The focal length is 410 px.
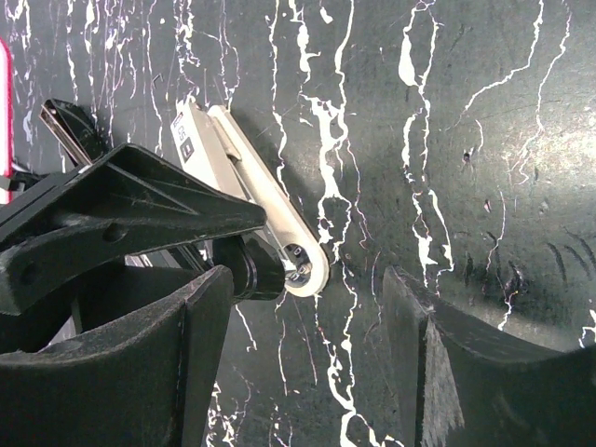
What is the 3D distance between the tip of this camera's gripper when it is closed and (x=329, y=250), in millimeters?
104

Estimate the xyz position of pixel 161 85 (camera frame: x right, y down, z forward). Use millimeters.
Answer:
(-113, -116, 346)

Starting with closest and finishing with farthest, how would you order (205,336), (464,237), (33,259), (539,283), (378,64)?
(205,336)
(33,259)
(539,283)
(464,237)
(378,64)

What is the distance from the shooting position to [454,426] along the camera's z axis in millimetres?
70

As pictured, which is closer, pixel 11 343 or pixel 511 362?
pixel 511 362

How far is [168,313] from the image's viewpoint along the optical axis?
0.10 metres

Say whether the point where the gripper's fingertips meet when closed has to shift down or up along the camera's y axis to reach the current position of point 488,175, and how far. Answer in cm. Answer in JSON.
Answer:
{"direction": "up", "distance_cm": 4.3}

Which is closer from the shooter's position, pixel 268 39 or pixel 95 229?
pixel 95 229

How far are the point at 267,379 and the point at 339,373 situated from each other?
0.06 m

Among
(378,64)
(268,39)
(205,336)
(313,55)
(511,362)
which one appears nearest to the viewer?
(511,362)

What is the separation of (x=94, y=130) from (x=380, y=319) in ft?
1.13

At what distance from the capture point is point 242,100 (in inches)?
11.41

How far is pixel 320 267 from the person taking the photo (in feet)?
0.82

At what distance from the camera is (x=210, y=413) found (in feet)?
1.10

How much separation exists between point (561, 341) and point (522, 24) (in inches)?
5.76

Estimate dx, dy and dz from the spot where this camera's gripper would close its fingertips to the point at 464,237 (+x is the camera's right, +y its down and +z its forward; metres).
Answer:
(0.082, -0.012, 0.050)

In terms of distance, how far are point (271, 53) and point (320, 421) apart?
24.6 cm

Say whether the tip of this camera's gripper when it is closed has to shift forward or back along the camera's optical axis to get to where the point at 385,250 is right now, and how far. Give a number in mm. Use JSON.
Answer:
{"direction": "forward", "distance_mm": 79}

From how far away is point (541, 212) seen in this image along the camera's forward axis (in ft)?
0.58

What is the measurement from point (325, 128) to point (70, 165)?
0.34 m

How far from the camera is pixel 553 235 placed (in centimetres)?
17.4

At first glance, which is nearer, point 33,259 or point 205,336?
point 205,336

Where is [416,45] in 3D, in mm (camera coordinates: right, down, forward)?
(63, -94, 209)

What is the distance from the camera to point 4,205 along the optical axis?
165 mm

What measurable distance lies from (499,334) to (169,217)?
0.15 metres

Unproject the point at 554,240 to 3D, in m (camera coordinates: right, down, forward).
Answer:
(0.117, 0.008, 0.174)

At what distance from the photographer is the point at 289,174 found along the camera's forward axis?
0.27 metres
